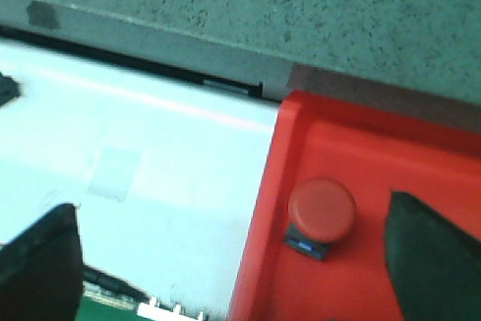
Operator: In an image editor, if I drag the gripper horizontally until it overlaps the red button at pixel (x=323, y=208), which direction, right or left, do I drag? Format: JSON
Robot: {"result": "right"}
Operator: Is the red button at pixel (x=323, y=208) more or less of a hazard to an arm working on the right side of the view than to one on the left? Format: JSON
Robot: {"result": "more"}
